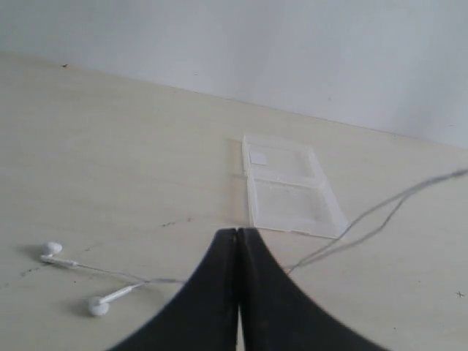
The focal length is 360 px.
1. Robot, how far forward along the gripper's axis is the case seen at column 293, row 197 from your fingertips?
31.6 centimetres in the pointing direction.
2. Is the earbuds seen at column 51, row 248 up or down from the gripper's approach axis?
Go down.
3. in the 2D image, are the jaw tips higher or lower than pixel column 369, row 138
The jaw tips are lower in the 2D image.
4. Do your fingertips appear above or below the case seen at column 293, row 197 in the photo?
The fingertips appear below the case seen at column 293, row 197 in the photo.
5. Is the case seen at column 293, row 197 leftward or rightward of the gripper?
Confirmed: right.
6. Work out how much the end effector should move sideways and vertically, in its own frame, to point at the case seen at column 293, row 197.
You'd move 7.7 centimetres right and 13.7 centimetres down.
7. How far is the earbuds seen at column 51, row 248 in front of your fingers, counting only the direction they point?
17.3 centimetres forward.
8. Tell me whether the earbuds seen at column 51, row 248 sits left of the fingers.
Yes
